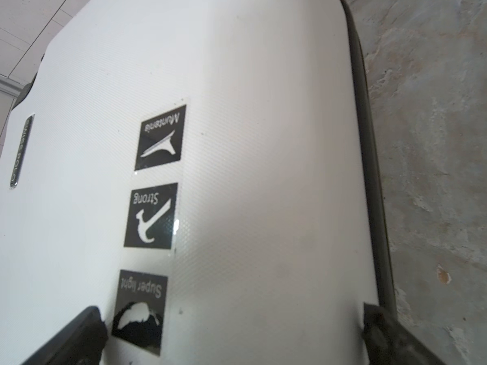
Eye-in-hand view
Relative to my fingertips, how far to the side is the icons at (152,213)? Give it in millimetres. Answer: left 25
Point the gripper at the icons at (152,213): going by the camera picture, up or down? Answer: up
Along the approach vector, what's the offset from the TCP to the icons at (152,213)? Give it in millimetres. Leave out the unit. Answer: 19
